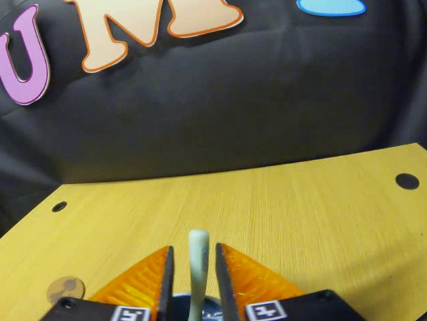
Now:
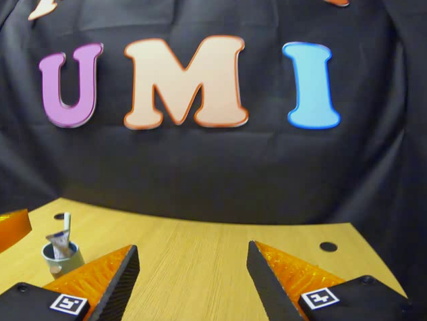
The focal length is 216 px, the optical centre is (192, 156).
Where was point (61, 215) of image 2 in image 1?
[59, 206]
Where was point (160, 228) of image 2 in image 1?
[170, 193]
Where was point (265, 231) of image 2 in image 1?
[315, 169]
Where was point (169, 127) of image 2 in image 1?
[141, 55]
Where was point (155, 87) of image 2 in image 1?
[107, 17]
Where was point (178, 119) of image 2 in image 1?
[148, 41]
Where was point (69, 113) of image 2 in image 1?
[29, 86]
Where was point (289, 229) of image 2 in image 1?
[352, 163]
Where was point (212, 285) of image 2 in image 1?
hidden
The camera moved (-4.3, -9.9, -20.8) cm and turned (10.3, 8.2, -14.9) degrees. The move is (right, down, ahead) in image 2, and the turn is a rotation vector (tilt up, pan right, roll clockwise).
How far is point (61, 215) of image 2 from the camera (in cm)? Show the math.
In image 1: (59, 206)
Lens distortion: too large to triangulate
Depth ≈ 65.3 cm
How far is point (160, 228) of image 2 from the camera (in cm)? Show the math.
In image 1: (170, 193)
Lens distortion: too large to triangulate
Depth ≈ 64.6 cm
